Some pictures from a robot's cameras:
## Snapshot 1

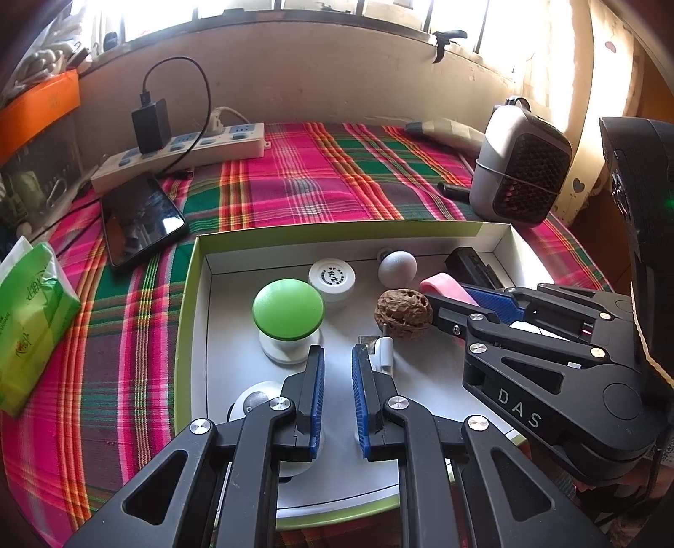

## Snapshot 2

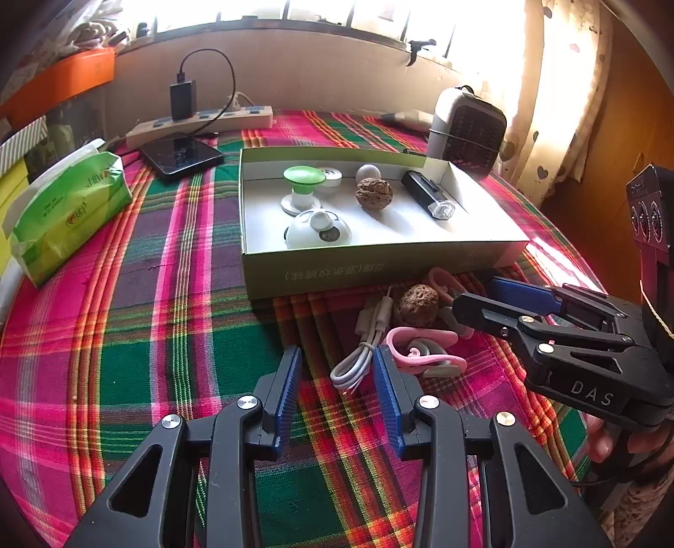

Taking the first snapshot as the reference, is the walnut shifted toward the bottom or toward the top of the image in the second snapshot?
toward the top
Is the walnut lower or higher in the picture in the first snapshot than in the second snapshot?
lower
